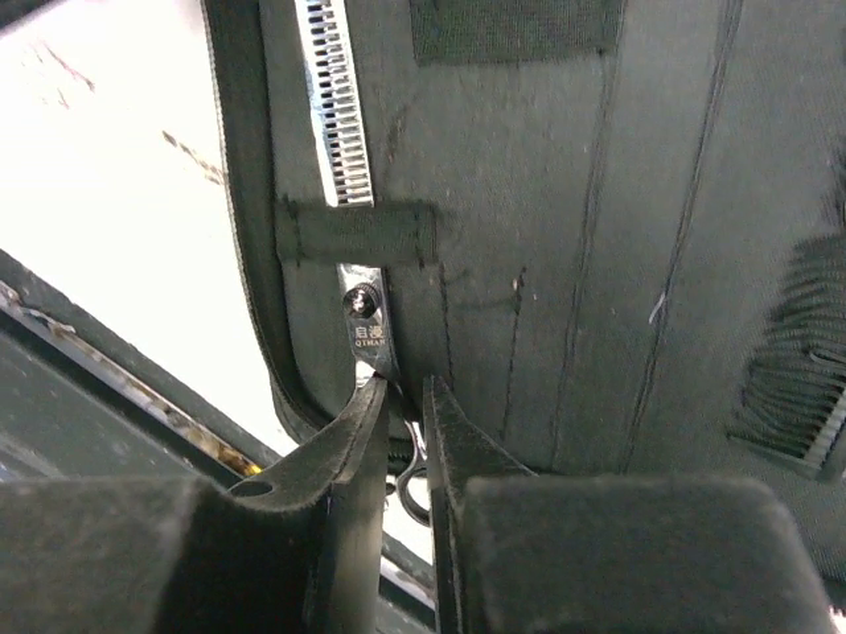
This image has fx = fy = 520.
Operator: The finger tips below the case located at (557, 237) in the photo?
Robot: yes
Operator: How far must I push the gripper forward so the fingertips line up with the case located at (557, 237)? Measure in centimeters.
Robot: 1.7 centimeters
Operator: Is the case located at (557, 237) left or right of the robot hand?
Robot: right
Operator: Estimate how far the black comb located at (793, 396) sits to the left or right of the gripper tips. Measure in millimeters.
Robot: right by 92 millimeters
